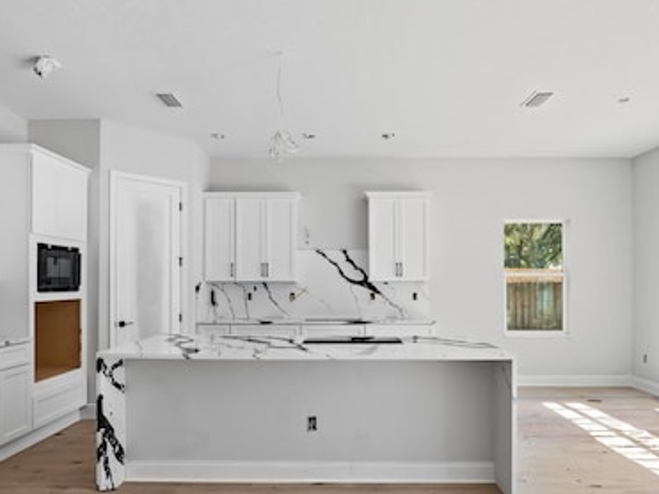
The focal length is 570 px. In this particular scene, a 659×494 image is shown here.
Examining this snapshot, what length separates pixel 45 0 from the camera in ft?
10.4

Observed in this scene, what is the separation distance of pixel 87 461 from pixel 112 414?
0.81 m

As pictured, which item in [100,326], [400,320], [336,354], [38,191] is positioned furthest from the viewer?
[400,320]

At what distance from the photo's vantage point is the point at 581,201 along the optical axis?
6904mm

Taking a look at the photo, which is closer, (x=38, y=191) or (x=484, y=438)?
(x=484, y=438)

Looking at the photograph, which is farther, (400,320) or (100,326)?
(400,320)

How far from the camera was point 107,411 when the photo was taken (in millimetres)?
3479

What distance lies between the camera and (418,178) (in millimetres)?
6914

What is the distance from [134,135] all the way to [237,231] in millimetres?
1476

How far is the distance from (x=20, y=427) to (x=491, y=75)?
14.1 feet

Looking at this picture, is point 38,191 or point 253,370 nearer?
point 253,370

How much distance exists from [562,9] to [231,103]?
268 cm

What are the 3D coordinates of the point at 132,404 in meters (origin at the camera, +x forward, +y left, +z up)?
(3.61, 1.25, -1.01)

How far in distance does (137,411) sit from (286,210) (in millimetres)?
3343

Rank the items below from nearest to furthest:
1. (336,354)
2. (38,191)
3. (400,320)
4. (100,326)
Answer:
(336,354) → (38,191) → (100,326) → (400,320)

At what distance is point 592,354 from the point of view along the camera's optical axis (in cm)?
678

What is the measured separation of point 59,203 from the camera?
483 cm

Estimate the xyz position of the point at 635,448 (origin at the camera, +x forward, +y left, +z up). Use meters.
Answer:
(4.21, -2.31, -1.52)

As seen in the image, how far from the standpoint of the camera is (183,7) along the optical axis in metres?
3.24

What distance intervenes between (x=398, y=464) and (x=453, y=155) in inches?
166

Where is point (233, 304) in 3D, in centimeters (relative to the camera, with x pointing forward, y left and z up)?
(671, 112, -69)

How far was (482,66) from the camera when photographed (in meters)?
4.05

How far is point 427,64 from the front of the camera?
403 cm
